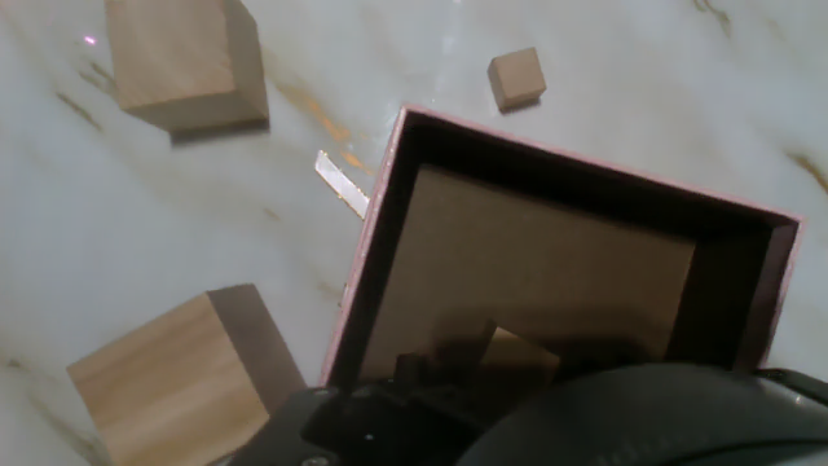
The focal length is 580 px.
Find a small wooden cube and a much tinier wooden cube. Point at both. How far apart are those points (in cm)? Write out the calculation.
Small wooden cube: pixel (185, 386), depth ~ 22.0 cm
Much tinier wooden cube: pixel (515, 75), depth ~ 25.8 cm
Gap across the image ~ 18.2 cm
Depth gap = 25.8 - 22.0 = 3.8 cm
Straight-line distance = sqrt(gap across the image**2 + depth gap**2) = sqrt(18.2**2 + 3.8**2) = 18.6 cm
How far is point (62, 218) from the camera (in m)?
0.28
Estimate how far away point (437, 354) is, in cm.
27.0
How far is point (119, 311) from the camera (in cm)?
27.8
